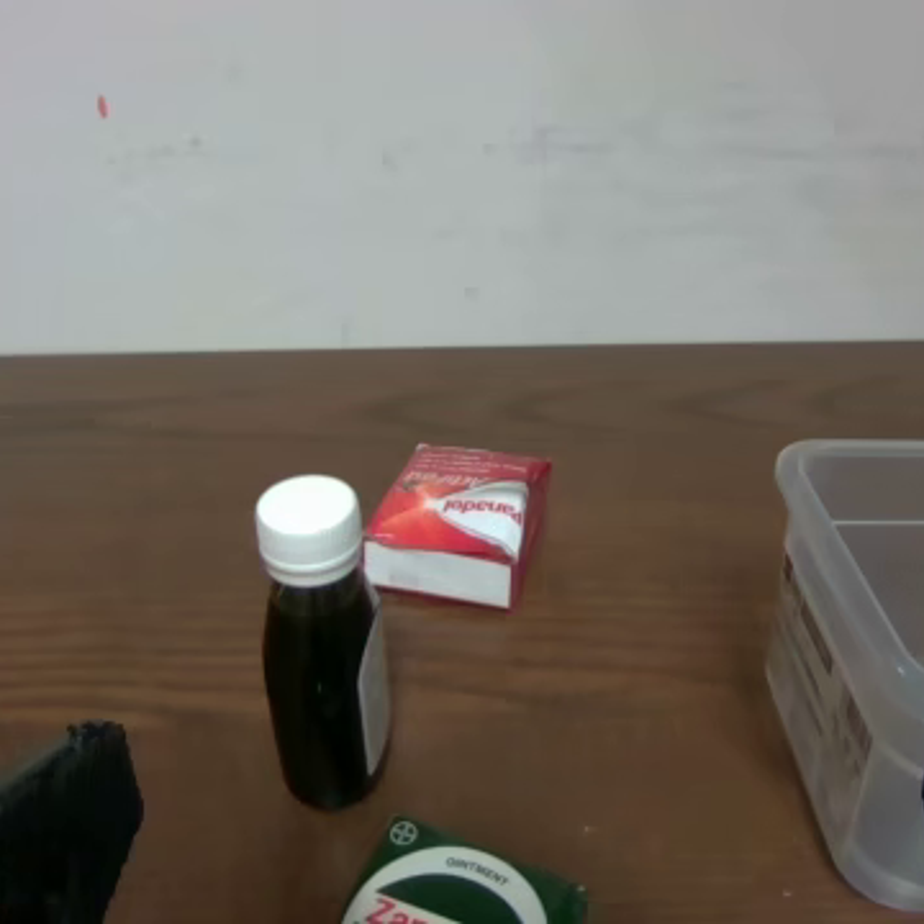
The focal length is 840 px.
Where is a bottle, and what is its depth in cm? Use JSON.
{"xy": [327, 632], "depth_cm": 24.9}
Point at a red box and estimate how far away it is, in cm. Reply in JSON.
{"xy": [458, 522], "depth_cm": 36.8}
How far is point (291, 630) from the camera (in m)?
0.247
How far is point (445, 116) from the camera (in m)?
0.533
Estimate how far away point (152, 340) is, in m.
0.596
